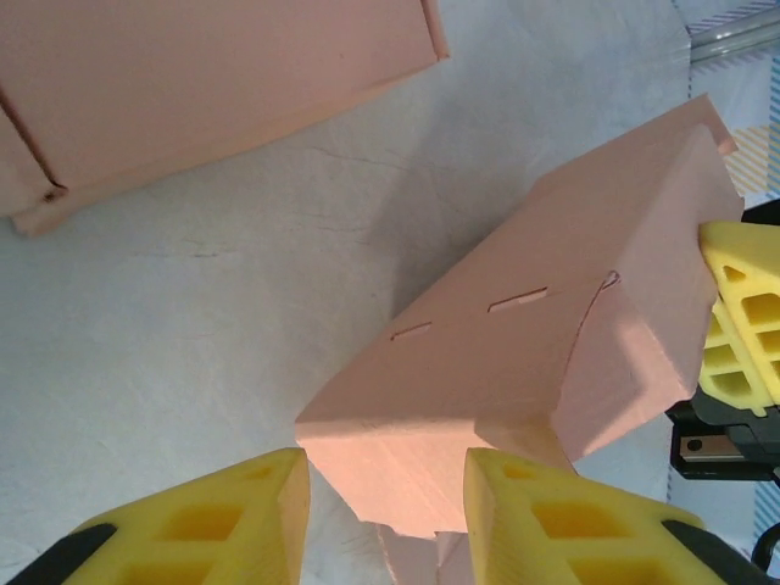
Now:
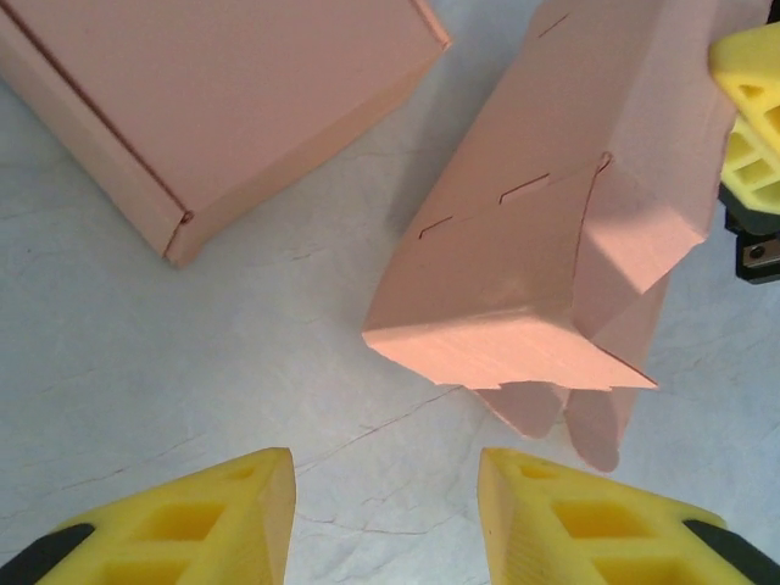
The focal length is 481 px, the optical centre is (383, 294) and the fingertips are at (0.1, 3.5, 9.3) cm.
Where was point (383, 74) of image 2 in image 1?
[367, 71]
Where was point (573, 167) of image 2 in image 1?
[576, 282]
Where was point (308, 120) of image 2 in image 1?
[264, 101]
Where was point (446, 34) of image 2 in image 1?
[446, 47]
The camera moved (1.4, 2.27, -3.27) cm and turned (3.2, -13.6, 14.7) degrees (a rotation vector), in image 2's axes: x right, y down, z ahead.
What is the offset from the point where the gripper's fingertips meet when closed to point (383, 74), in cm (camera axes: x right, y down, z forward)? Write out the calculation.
Match in image 1: (367, 71)
Lens distortion: small
Corrected for the turn = (367, 71) rotated by (-3.2, 13.6, -14.7) degrees = (428, 98)
Shift in x = 428 - 383 = 45 px
Pixels from centre = 428 - 383 = 45 px
Depth = (focal length * move right - pixels from centre * move ahead) / shift = (481 * 1.4 - 45 * (-3.27)) / 45 = (673.4 - (-147.15)) / 45 = 820.55 / 45 = 18.2 cm
Right of the camera = (x - centre x) * depth / focal length = (383 - 383) * 18.2 / 481 = 0.0 cm
Down from the camera = (y - centre y) * depth / focal length = (74 - 294) * 18.2 / 481 = -8.3 cm
From the fingertips = (right, down, depth) - fingertips = (0.0, -8.3, 18.2) - (0.1, 3.5, 9.3) = (-0.1, -11.8, 8.9) cm
Between the fingers? no
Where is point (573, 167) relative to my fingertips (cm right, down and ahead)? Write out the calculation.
Match in image 1: (576, 282)
Lens distortion: small
Corrected for the turn = (576, 282) rotated by (-3.2, 13.6, -14.7) degrees = (716, 238)
Shift in x = 716 - 573 = 143 px
Pixels from centre = 716 - 383 = 333 px
Depth = (focal length * move right - pixels from centre * move ahead) / shift = (481 * 1.4 - 333 * (-3.27)) / 143 = (673.4 - (-1088.91)) / 143 = 1762.31 / 143 = 12.3 cm
Right of the camera = (x - centre x) * depth / focal length = (573 - 383) * 12.3 / 481 = 4.9 cm
Down from the camera = (y - centre y) * depth / focal length = (167 - 294) * 12.3 / 481 = -3.2 cm
From the fingertips = (right, down, depth) - fingertips = (4.9, -3.2, 12.3) - (0.1, 3.5, 9.3) = (4.8, -6.7, 3.0) cm
Between the fingers? no
